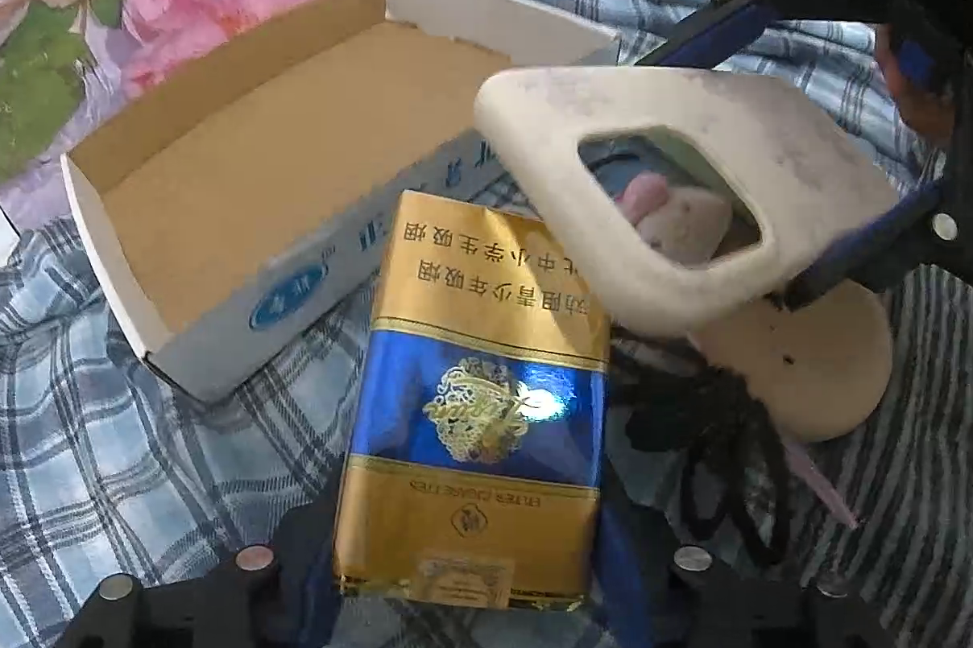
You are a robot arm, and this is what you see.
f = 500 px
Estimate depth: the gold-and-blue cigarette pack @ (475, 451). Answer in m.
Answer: 0.093 m.
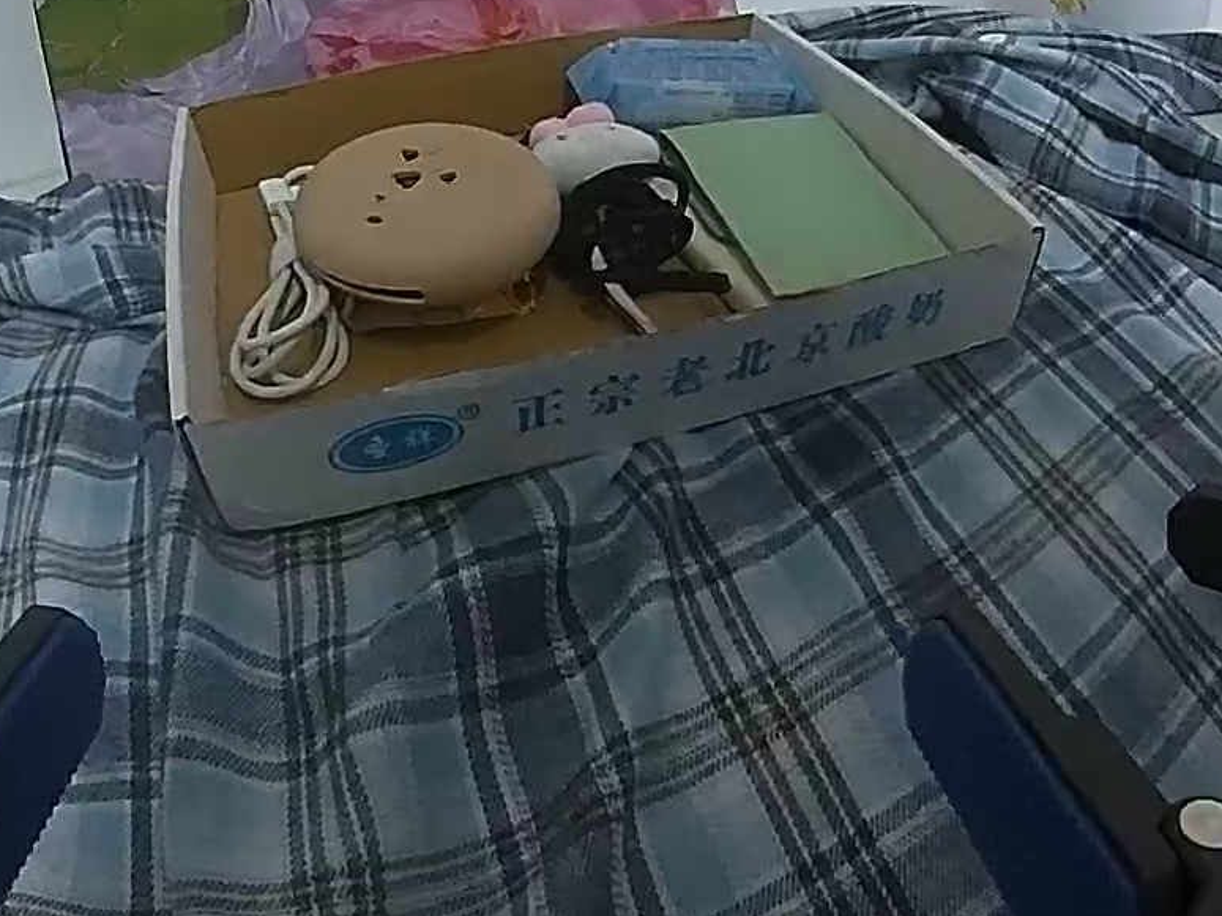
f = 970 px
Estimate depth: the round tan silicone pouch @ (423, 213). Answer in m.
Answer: 0.280 m.
